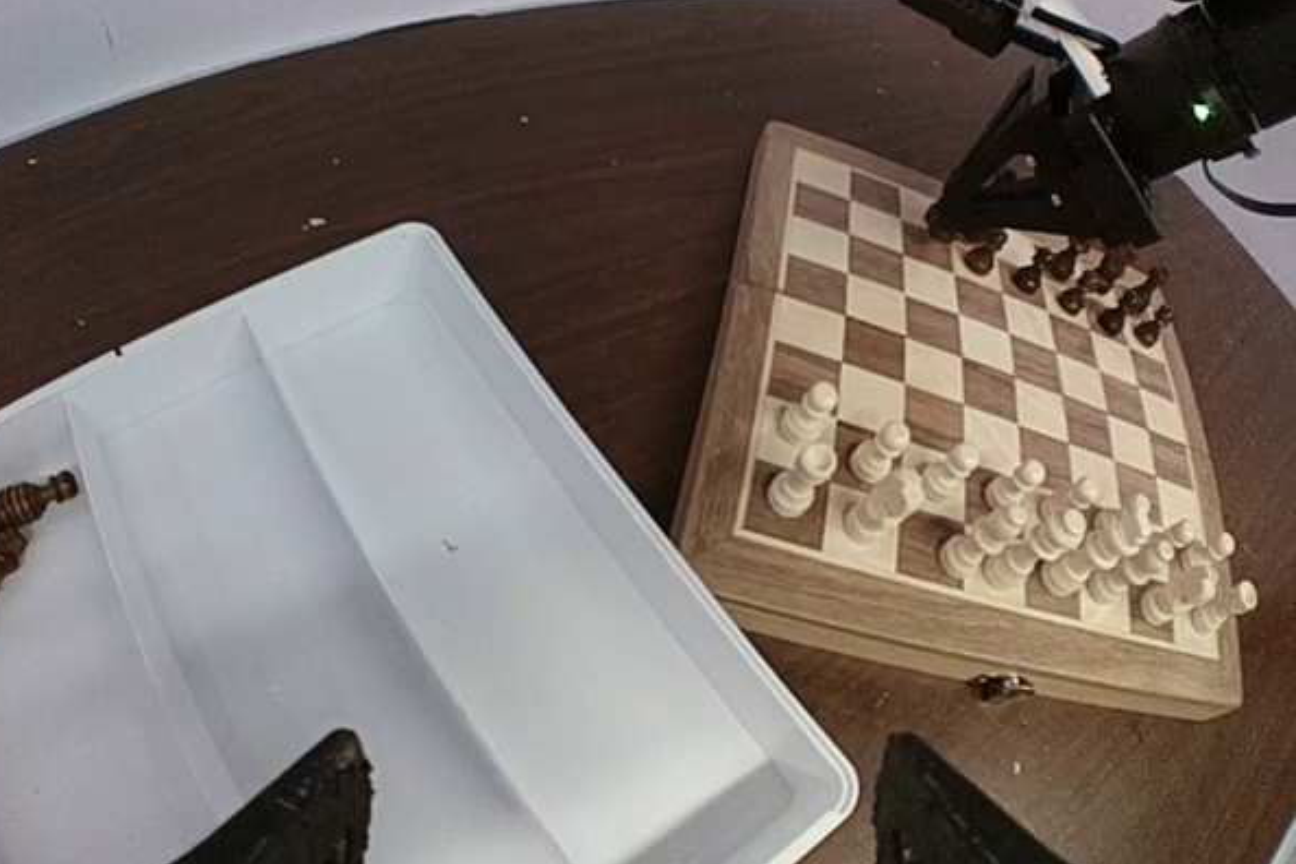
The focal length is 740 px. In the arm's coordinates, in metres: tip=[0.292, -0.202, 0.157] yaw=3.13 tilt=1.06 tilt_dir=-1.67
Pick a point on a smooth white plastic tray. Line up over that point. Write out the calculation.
Smooth white plastic tray: pixel (446, 550)
Where the gripper would land: (550, 822)
Offset right in the picture ≈ -0.042 m
Offset up in the picture ≈ 0.093 m
Picture right, in the arm's axes = (cos(yaw), sin(yaw)) = (cos(3.13), sin(3.13)) = (-1.000, 0.012)
Picture up, in the arm's axes = (-sin(yaw), cos(yaw)) = (-0.012, -1.000)
Move = offset right × picture right + offset up × picture up = -0.042 × (-1.000, 0.012) + 0.093 × (-0.012, -1.000) = (0.041, -0.094) m
New position = tip + move = (0.292, -0.202) + (0.041, -0.094) = (0.333, -0.296) m
Distance to move = √(0.041² + (-0.094)²) = 0.103 m
Lined up before moving (within 0.02 m)? 0.103 ≥ 0.02, so no
